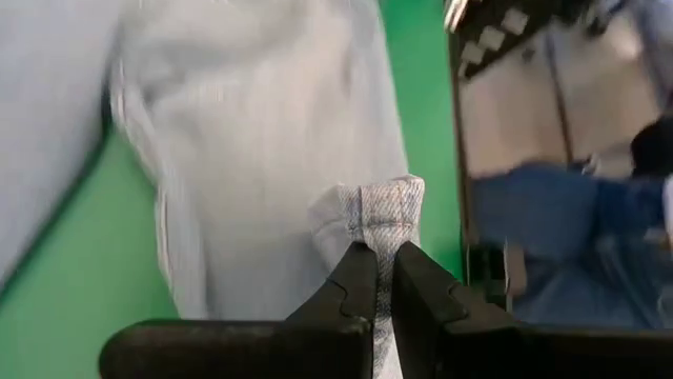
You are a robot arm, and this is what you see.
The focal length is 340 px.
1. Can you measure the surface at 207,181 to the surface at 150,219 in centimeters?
4.7
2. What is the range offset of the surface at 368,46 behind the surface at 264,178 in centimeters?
8.9
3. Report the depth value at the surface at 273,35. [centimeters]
31.8
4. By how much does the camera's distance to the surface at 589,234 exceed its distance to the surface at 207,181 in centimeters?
32.6
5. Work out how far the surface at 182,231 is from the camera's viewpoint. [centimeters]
23.7
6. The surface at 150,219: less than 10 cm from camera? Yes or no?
No.
